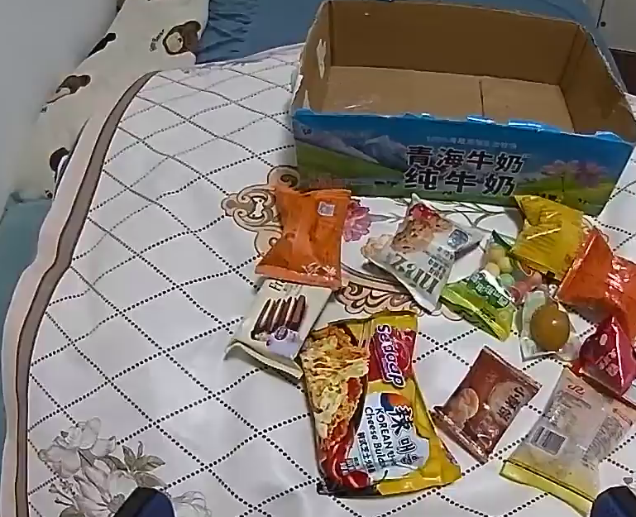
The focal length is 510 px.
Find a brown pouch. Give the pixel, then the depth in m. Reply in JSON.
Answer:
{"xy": [483, 402], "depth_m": 0.354}

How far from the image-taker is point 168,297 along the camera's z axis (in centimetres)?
43.1

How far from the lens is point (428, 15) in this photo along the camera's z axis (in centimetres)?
57.4

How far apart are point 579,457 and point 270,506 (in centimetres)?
23.2

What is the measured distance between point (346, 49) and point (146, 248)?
35.9 cm

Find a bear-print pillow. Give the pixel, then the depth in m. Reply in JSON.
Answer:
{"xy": [145, 3], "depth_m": 1.286}

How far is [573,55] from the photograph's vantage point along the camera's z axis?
0.55 metres

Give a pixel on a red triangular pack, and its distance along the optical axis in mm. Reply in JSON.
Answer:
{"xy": [609, 352], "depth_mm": 352}

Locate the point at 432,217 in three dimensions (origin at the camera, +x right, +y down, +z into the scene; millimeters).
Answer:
(102, -37, 449)

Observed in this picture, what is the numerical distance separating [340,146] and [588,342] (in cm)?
27.2

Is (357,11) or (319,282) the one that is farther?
(357,11)

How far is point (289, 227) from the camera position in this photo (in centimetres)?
44.6

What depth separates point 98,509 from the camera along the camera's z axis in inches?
13.52

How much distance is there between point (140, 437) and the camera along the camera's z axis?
36.4cm

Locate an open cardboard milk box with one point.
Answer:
(459, 104)

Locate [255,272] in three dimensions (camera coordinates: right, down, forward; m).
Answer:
(-0.052, 0.011, 0.425)

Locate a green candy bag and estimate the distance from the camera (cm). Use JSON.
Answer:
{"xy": [479, 294], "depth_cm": 40.3}

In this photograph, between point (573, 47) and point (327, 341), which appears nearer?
point (327, 341)

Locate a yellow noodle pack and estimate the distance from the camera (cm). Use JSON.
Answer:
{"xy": [371, 418], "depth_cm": 34.6}

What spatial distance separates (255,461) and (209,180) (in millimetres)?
286

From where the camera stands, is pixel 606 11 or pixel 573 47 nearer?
pixel 573 47

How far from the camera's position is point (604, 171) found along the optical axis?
0.43m

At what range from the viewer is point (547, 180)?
45.0 centimetres
